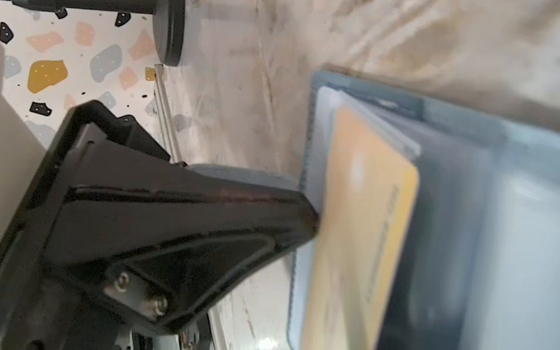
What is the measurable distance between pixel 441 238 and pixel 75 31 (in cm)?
59.4

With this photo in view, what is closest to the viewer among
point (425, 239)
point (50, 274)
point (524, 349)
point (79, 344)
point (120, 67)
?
point (524, 349)

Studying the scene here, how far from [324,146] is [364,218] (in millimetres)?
45

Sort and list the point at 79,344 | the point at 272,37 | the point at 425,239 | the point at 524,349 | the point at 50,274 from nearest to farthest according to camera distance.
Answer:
the point at 524,349 < the point at 425,239 < the point at 50,274 < the point at 79,344 < the point at 272,37

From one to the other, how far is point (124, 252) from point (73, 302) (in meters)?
0.026

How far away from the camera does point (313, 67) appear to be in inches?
6.04

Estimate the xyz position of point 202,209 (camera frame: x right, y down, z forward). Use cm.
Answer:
(-2.4, 1.0, 13.2)

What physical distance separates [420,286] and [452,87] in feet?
0.138

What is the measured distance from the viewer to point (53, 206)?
5.38 inches

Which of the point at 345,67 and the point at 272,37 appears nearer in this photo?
the point at 345,67

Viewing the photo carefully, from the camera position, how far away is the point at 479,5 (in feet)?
0.278

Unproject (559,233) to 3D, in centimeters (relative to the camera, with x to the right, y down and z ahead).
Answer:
(4.2, 0.8, 6.5)

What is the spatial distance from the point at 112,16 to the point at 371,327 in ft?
1.904

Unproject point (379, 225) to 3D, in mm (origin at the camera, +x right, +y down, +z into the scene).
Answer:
(20, 9, 87)

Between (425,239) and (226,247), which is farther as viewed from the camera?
(226,247)

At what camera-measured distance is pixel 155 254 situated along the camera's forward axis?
0.129 metres

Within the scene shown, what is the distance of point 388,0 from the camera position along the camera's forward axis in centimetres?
11.1

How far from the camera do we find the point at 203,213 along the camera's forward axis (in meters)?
0.132

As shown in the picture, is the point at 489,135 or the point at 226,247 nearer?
the point at 489,135

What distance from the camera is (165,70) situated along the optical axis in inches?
20.33

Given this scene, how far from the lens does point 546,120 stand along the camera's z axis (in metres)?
0.074

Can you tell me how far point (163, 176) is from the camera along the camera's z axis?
14.0 cm

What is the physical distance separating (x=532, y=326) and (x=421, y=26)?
0.211ft
